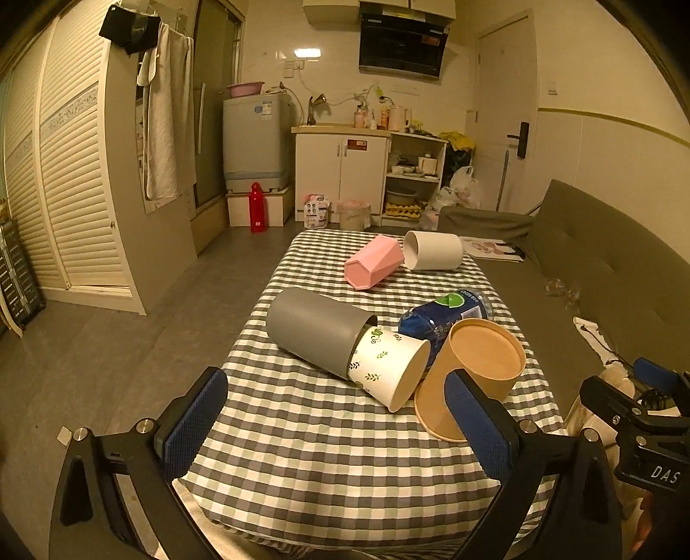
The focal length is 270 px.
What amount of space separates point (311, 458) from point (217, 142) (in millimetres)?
2161

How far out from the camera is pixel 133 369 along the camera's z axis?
804 millimetres

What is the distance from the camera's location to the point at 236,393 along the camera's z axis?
0.238 metres

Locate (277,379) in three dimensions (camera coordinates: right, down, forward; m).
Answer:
(-0.061, 0.087, 0.258)

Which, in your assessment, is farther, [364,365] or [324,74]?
[324,74]

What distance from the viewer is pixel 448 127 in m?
1.968

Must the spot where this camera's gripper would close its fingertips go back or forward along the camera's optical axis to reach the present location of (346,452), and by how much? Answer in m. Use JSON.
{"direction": "forward", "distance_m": 0.063}

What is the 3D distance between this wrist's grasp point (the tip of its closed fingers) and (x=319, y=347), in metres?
0.115

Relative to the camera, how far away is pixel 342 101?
1912mm

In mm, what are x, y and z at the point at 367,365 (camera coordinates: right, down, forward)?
(26, 60, 218)

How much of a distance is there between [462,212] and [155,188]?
5.001ft

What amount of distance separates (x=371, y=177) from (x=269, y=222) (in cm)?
89.1

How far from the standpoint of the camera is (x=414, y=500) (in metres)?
0.155

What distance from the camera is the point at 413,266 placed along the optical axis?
470 millimetres

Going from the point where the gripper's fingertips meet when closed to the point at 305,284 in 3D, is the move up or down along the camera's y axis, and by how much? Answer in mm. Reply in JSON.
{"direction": "up", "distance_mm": 52}

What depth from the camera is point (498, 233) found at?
1178mm

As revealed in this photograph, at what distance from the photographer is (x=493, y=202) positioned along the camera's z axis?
5.496 ft

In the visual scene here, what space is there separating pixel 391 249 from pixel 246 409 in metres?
0.310

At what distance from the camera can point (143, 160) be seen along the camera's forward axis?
0.878 metres

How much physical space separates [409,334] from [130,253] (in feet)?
3.968

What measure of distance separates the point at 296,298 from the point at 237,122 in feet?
6.451

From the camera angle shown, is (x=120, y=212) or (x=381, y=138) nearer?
(x=120, y=212)

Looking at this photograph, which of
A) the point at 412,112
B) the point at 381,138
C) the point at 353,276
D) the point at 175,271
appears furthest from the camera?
the point at 412,112

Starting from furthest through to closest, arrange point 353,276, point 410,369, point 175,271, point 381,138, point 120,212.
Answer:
1. point 381,138
2. point 175,271
3. point 120,212
4. point 353,276
5. point 410,369

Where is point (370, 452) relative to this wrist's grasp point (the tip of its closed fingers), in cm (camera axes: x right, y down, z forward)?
(2.9, 9.8, 6.3)

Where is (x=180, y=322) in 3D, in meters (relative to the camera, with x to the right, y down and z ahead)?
(-0.712, 0.128, 1.060)

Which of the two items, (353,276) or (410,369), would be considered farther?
(353,276)
